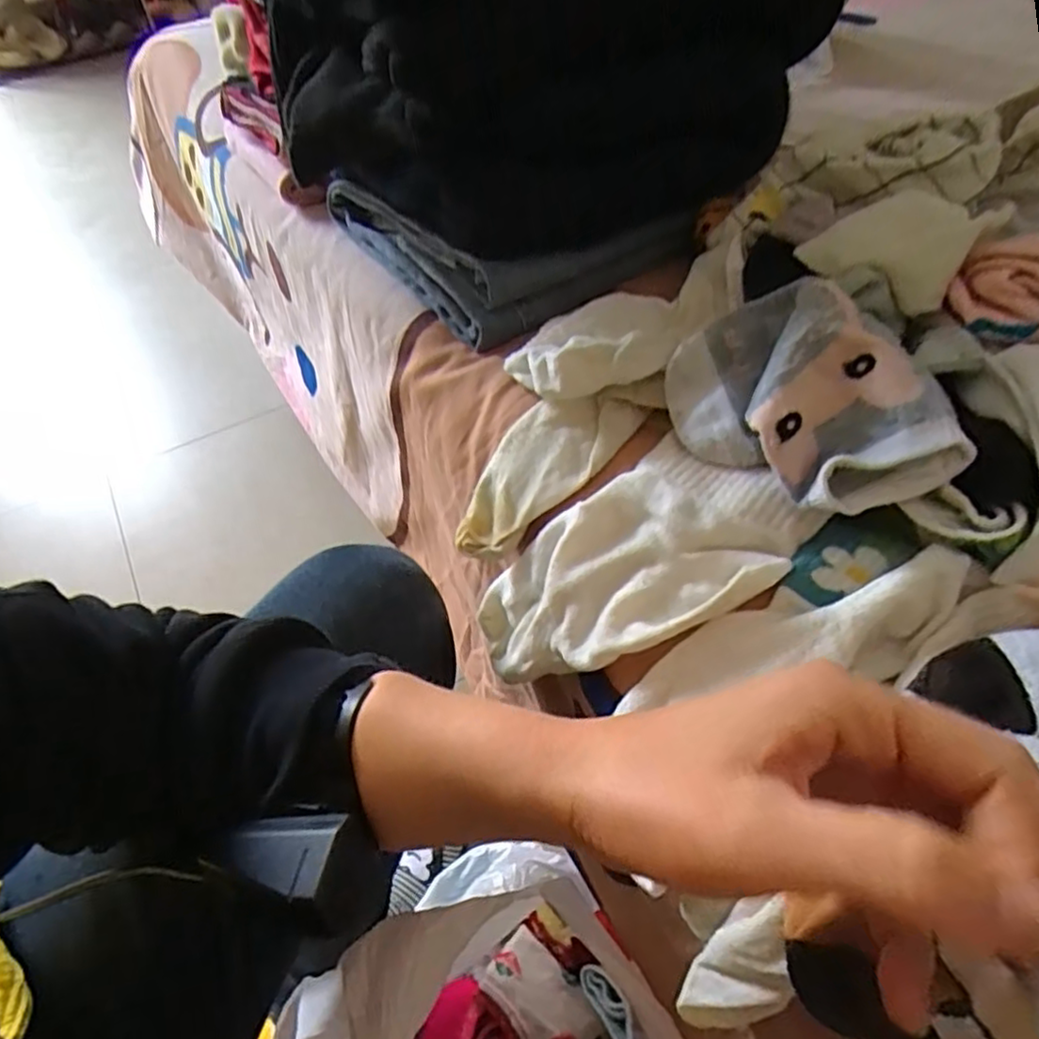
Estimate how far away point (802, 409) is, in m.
0.27
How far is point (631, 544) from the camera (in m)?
0.31
